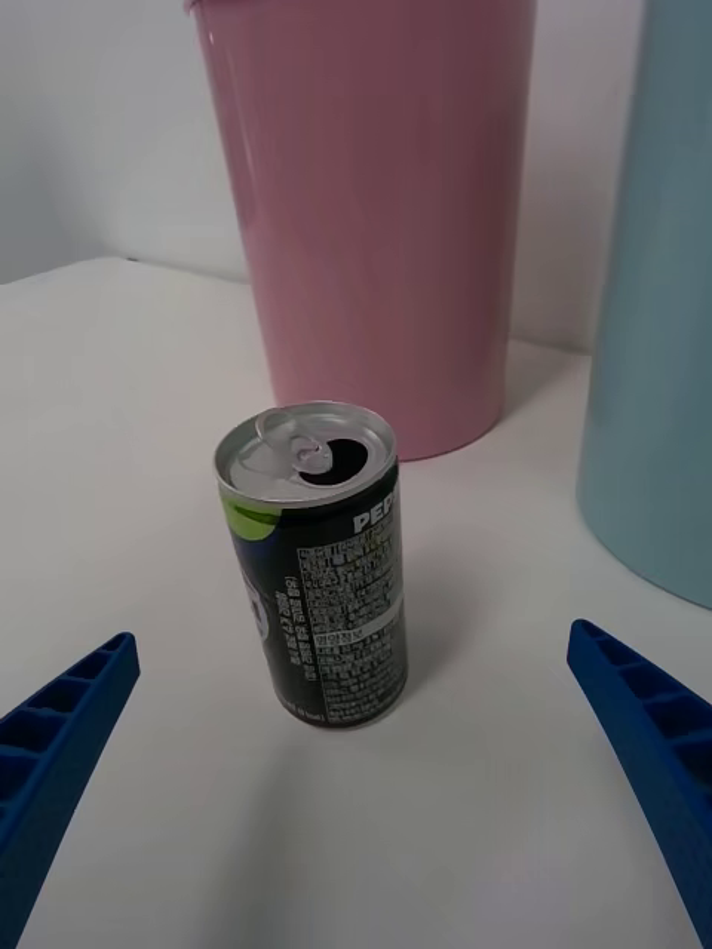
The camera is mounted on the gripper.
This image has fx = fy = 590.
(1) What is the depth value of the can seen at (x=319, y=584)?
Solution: Roughly 16.1 cm from the viewpoint.
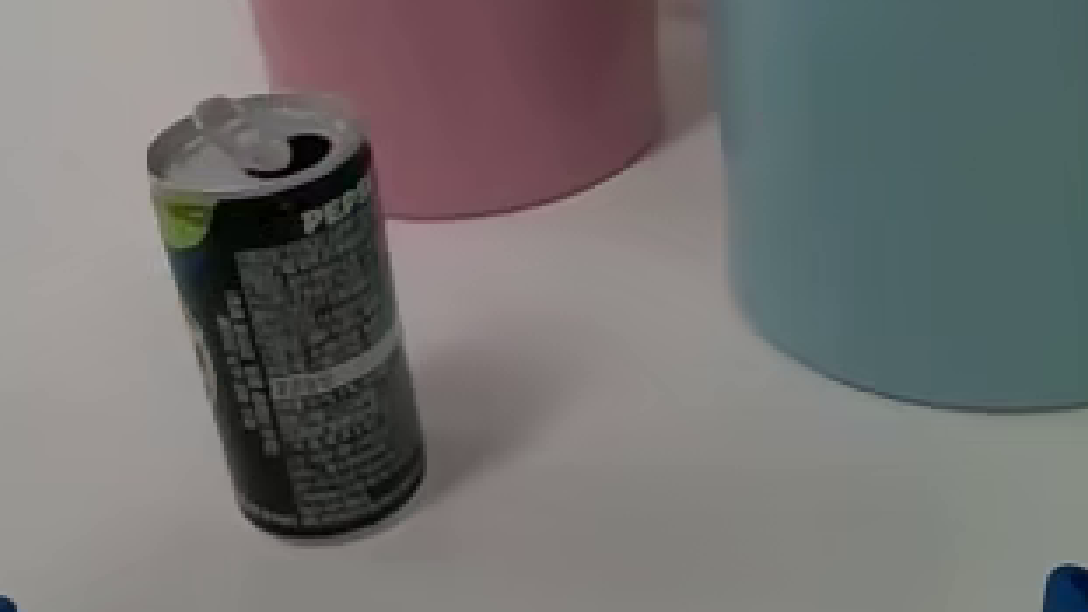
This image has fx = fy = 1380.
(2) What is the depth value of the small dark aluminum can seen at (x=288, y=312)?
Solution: Roughly 31.7 cm from the viewpoint.
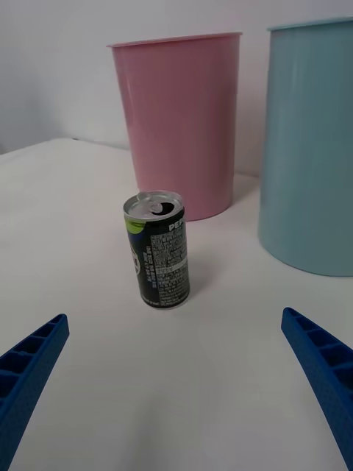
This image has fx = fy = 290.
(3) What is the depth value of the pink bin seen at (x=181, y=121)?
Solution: Roughly 34.1 cm from the viewpoint.
